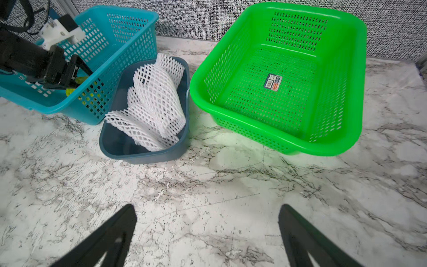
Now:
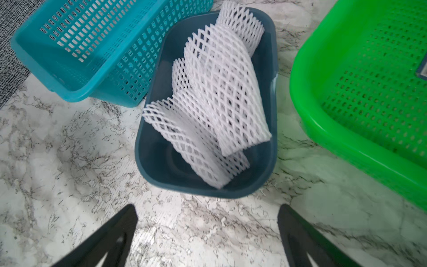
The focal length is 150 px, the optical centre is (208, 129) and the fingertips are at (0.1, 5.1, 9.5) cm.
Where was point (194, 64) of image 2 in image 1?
[139, 84]
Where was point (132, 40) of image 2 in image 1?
[99, 73]
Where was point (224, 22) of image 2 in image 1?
[159, 64]
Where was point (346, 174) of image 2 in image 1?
[238, 140]
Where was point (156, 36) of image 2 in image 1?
[115, 73]
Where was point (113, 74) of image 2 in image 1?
[82, 96]
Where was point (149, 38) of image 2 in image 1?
[110, 74]
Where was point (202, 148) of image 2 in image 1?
[148, 133]
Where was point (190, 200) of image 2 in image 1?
[143, 178]
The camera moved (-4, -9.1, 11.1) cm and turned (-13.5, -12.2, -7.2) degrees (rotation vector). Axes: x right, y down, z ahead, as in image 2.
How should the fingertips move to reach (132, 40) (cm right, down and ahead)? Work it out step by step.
In image 1: (99, 73)
Lens distortion: small, but non-square pixels can throw off triangulation
Depth: about 19.5 cm
Right of the camera: about -9.8 cm
Down from the camera: about -10.8 cm
Offset = (right, down, depth) - fingertips = (-9.8, -10.8, 19.5) - (0.1, 5.1, 9.5) = (-9.9, -15.9, 10.0) cm
Would closing now pinch that exact spot? no
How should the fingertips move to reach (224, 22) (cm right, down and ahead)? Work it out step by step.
In image 1: (159, 64)
Lens distortion: small
Corrected for the turn = (159, 64) rotated by (13.5, 12.2, 7.2) degrees = (200, 16)
Disparity in x = 200 - 224 = -24 px
Pixels from centre = 200 - 208 = -8 px
Depth = (focal length * move right - pixels from centre * move ahead) / disparity = (150 * (-4) - (-8) * 11.1) / (-24) = (-600 - (-88.8)) / (-24) = -511.2 / (-24) = 21.3 cm
Right of the camera: about 2.4 cm
Down from the camera: about -14.3 cm
Offset = (right, down, depth) - fingertips = (2.4, -14.3, 21.3) - (0.1, 5.1, 9.5) = (2.3, -19.4, 11.8) cm
Would closing now pinch that exact spot? no
